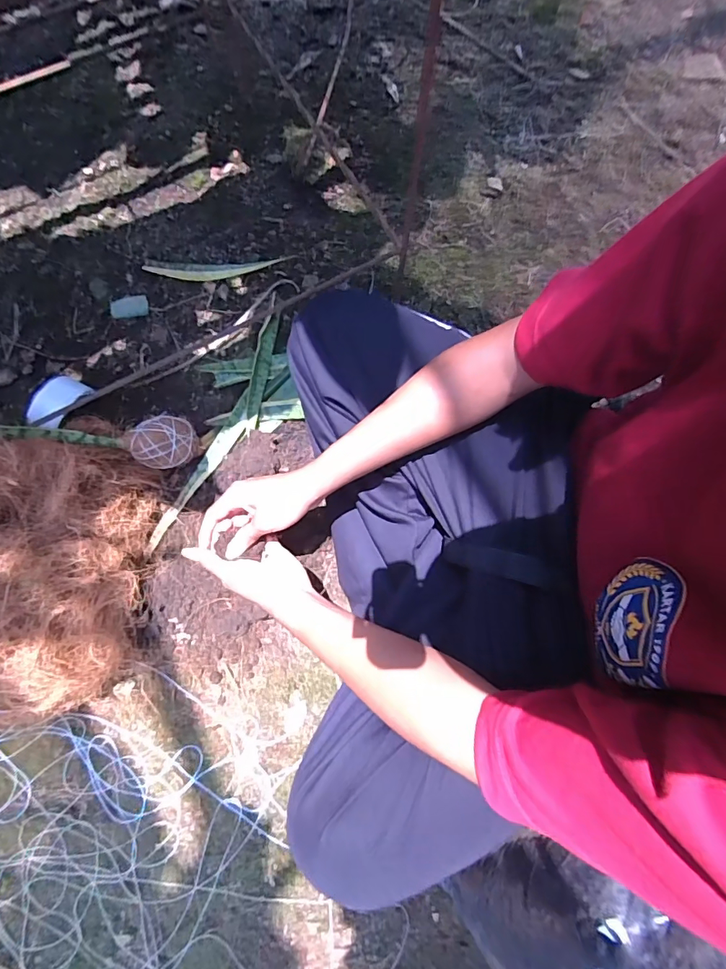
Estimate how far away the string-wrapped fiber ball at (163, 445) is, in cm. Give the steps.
Edges: (125, 442), (199, 442)
Physical size ≈ 10.1 cm
Size in pixels = 199 - 125 = 74 px
Focal length ≈ 460 px
Depth = focal length × physical size / size in pixels = 460 × 10.1 / 74 = 62.8 cm
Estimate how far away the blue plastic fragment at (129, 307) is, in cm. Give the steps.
Edges: (109, 311), (149, 304)
Physical size ≈ 6.2 cm
Size in pixels = √((149 - 109)² + (311 - 304)²) = 41 px
Depth = focal length × physical size / size in pixels = 460 × 6.2 / 41 = 69.6 cm
